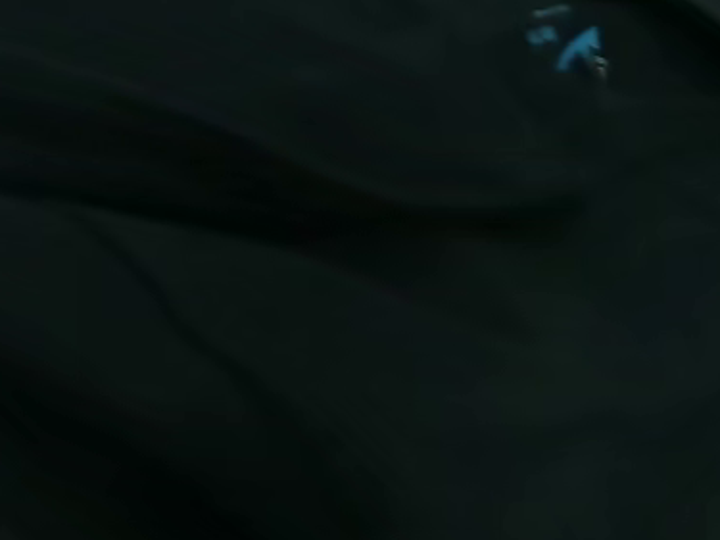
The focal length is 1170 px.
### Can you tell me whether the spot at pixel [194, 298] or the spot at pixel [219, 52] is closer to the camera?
spot at pixel [194, 298]

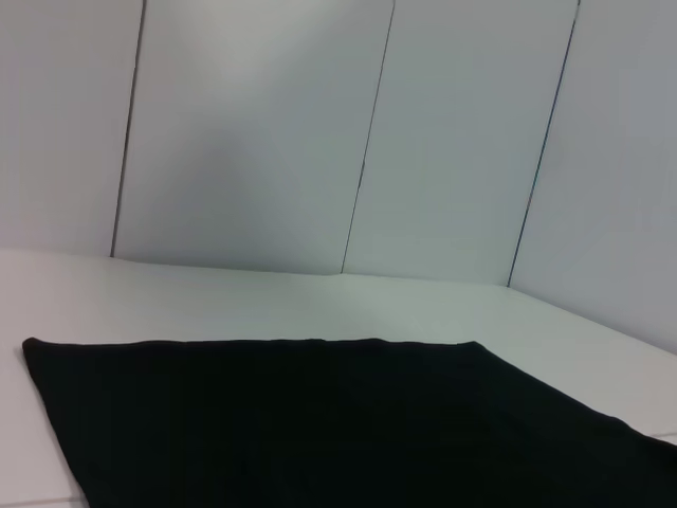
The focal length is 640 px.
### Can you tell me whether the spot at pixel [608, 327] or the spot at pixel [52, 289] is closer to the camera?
spot at pixel [52, 289]

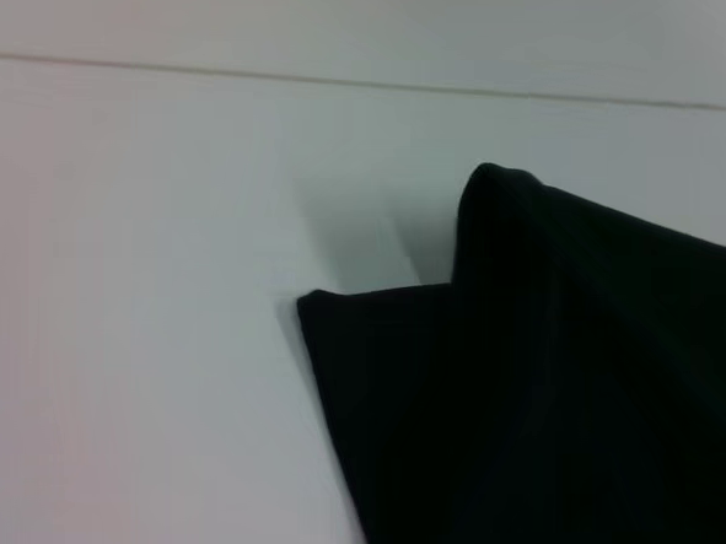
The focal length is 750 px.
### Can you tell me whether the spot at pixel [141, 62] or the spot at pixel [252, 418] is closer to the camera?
spot at pixel [252, 418]

